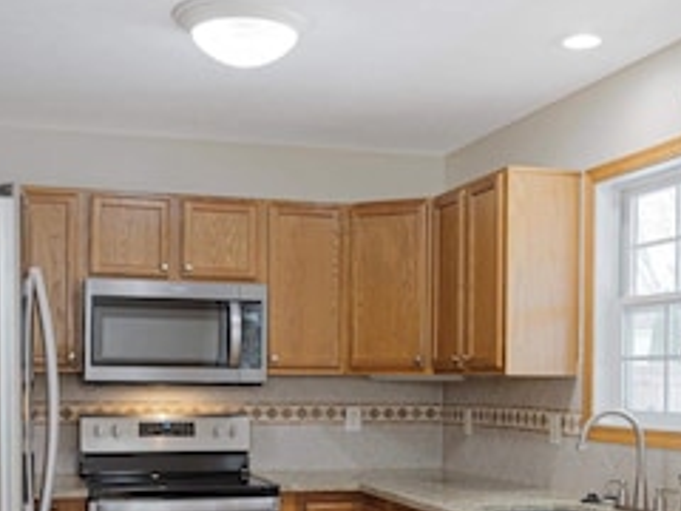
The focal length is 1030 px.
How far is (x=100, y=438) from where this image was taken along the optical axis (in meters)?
4.44

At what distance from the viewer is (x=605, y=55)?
3.63m

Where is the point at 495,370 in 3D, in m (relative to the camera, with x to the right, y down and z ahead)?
(0.59, 0.45, 3.95)

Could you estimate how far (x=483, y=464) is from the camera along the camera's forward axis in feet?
15.1

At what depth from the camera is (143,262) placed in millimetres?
4438

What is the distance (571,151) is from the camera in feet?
13.4

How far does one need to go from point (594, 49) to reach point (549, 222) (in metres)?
0.68

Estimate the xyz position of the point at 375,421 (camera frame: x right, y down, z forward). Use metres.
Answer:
(0.17, 0.81, 4.98)

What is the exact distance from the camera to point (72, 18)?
3.24 metres

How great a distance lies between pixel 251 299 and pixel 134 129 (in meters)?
0.92

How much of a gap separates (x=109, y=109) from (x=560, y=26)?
1.88 m

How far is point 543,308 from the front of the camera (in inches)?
155

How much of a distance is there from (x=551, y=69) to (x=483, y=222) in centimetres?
63

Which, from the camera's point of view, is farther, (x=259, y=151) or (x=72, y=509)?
(x=259, y=151)

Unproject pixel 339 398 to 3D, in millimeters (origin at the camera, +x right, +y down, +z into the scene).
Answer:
(-8, 695, 4934)

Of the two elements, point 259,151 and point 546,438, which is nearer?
point 546,438

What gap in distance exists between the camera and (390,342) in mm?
4619

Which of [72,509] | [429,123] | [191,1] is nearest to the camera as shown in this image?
[191,1]

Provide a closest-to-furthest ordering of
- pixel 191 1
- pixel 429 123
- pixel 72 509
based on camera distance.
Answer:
pixel 191 1 → pixel 72 509 → pixel 429 123

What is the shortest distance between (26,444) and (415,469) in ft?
9.53

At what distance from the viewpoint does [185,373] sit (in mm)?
4374

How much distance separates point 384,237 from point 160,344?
1.12 meters

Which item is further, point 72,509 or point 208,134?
point 208,134
